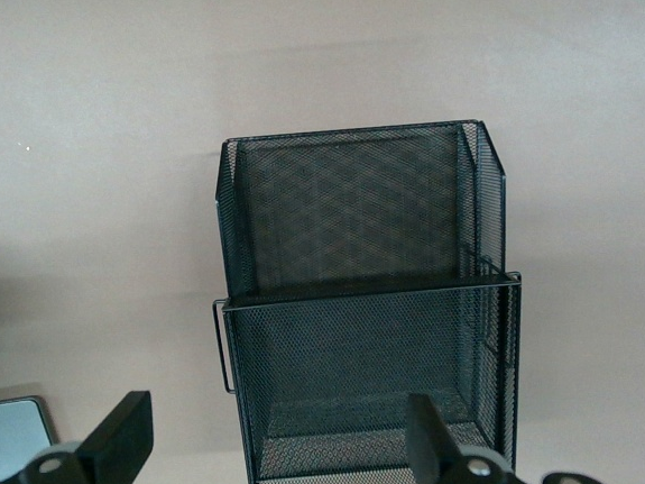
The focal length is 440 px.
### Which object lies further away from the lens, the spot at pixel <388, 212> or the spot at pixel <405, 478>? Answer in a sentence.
The spot at pixel <388, 212> is the farther one.

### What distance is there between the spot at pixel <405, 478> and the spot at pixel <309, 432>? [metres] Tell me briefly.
Somewhere around 0.125 m.

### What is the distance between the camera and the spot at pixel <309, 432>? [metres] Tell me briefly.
Looks like 0.492 m.

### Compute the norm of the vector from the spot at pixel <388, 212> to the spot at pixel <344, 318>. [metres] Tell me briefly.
Estimated: 0.133 m.

